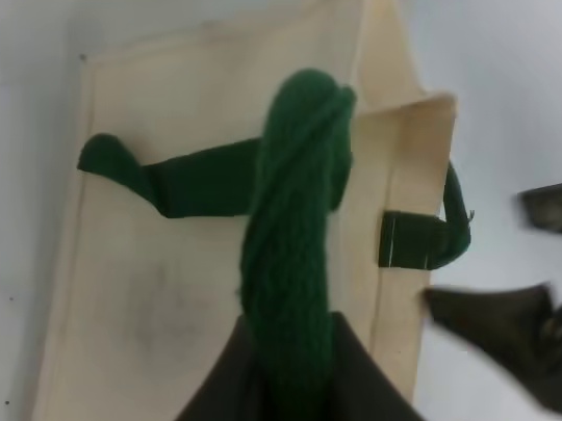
1. Who is nearer to the camera, the bag at [175, 296] or the surface at [436, 35]?
The bag at [175, 296].
2. Find the distance between the surface at [187, 261] and the camera.
About 443 mm.
3. Which of the surface at [460, 90] and the surface at [175, 91] is the camera farther from?
The surface at [460, 90].
